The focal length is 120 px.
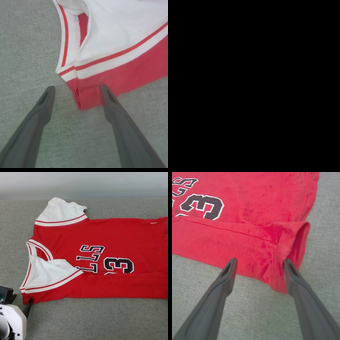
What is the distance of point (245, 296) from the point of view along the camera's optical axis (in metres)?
0.150

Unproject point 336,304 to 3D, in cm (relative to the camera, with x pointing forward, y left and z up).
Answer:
(13.0, -9.5, -5.7)

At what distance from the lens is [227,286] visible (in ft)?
0.268

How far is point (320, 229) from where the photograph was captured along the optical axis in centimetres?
15.5

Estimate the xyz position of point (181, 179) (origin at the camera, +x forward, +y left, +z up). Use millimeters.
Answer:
(233, 157, 162)

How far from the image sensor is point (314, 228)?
0.512 ft

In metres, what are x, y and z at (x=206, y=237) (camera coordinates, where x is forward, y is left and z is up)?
(0.171, 0.074, 0.028)

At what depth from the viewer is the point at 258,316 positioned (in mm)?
143

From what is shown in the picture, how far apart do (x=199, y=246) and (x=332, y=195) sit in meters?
0.218

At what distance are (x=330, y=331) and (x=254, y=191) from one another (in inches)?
7.83

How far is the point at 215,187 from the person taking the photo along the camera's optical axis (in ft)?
0.670

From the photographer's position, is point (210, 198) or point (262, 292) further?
point (210, 198)

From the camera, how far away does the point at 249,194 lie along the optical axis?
7.26 inches

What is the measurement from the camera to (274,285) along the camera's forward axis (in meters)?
0.138

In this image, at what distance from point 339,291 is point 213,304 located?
14.2 centimetres

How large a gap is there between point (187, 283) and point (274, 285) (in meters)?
0.129

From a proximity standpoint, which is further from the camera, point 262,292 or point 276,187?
point 276,187

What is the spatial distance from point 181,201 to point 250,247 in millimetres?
168

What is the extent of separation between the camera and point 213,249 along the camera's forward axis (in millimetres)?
169

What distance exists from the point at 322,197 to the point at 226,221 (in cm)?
15.2
